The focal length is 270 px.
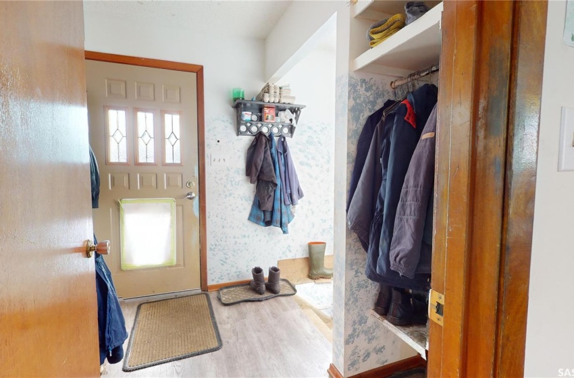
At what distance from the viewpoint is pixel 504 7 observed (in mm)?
404

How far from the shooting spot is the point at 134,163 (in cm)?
232

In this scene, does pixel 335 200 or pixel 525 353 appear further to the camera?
pixel 335 200

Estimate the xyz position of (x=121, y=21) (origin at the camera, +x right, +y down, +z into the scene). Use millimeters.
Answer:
(-1328, -1344, 2203)

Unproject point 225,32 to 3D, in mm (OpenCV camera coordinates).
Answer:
(-543, -1388, 2441)

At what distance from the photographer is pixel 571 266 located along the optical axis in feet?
1.63

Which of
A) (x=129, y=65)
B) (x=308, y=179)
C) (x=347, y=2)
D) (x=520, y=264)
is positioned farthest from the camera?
(x=308, y=179)

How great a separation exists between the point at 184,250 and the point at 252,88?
5.39 ft

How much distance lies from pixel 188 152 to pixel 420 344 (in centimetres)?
218

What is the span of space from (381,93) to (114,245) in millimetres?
2348

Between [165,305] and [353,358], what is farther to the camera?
[165,305]

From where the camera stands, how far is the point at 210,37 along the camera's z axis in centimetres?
244

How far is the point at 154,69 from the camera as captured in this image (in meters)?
2.34

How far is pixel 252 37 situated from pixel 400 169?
2103 millimetres

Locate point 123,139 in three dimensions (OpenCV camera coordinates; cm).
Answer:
(-136, -41, 229)

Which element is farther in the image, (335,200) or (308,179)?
(308,179)

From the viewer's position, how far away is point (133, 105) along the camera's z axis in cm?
229

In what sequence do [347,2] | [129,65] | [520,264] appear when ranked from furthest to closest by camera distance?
[129,65] > [347,2] > [520,264]

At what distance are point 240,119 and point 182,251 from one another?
1.31m

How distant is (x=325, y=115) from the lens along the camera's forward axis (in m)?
2.91

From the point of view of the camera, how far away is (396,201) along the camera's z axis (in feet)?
3.64

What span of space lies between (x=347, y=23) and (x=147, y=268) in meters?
2.39

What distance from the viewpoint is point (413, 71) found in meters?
1.45
